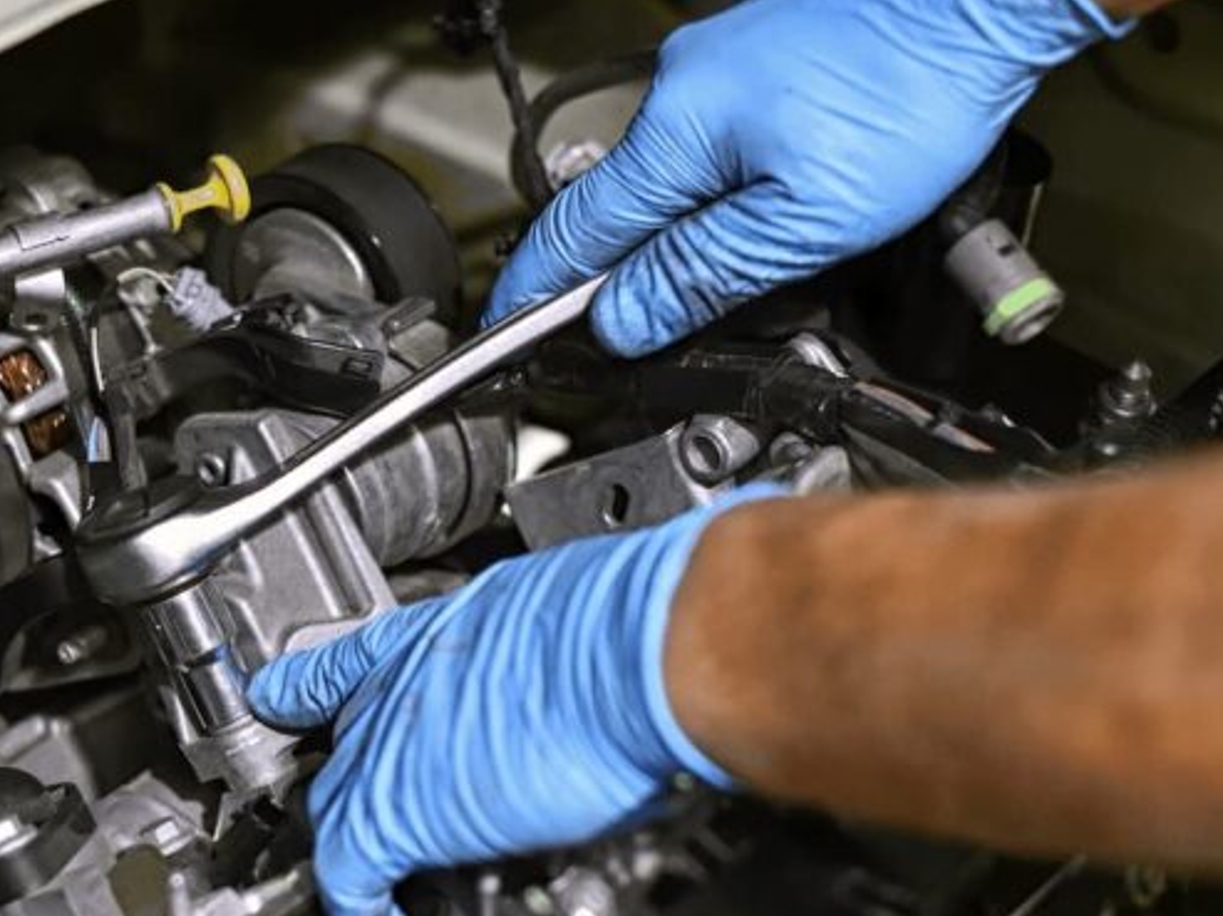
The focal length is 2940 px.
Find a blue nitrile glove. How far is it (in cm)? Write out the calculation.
Pixel: (492, 718)
Opposite edges: (318, 835), (770, 490)
Apparent size = sqrt((770 - 318)^2 + (835 - 490)^2) = 569 px
Actual size ≈ 15.9 cm
Depth = focal length * actual size / apparent size = 2940 * 15.9 / 569 = 82.2 cm
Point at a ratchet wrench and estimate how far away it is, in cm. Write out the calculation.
Pixel: (219, 520)
Opposite edges: (93, 579), (601, 281)
Apparent size = sqrt((601 - 93)^2 + (579 - 281)^2) = 589 px
Actual size ≈ 18.0 cm
Depth = focal length * actual size / apparent size = 2940 * 18.0 / 589 = 89.8 cm
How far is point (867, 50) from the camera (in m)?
0.932
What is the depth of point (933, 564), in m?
0.699
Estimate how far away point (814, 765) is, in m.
0.727
